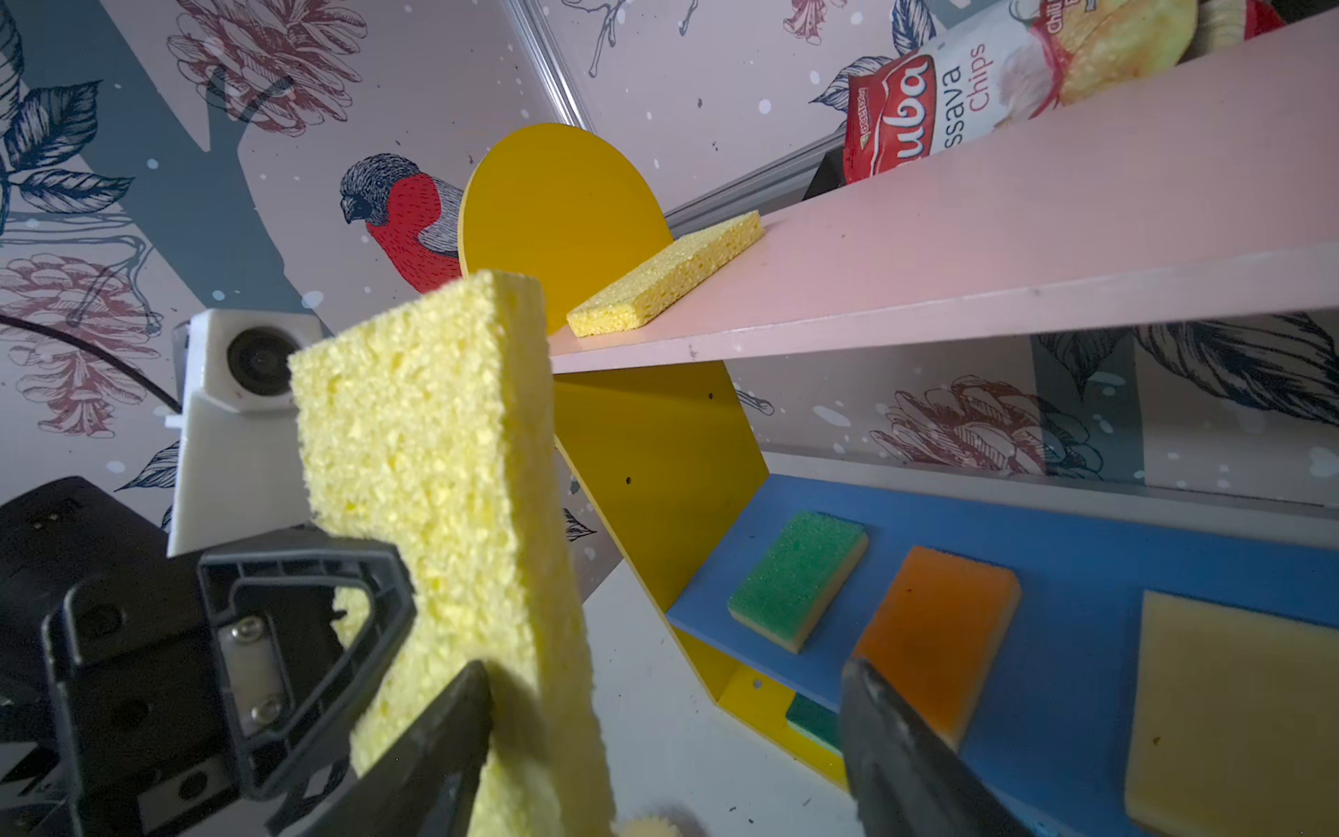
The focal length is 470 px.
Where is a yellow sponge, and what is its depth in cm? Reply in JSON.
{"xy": [630, 303], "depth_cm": 25.1}
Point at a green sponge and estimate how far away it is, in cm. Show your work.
Position in the image: (783, 597)
Edges: (758, 633), (835, 518)
Apparent size = sqrt((835 - 758)**2 + (633 - 518)**2) = 138 px
Physical size ~ 11.8 cm
Depth = focal length * physical size / apparent size = 470 * 11.8 / 138 = 40.2 cm
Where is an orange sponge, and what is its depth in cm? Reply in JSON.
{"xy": [932, 637], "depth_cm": 30.3}
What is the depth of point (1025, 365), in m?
0.549
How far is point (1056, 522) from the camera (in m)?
0.350
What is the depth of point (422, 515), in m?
0.102
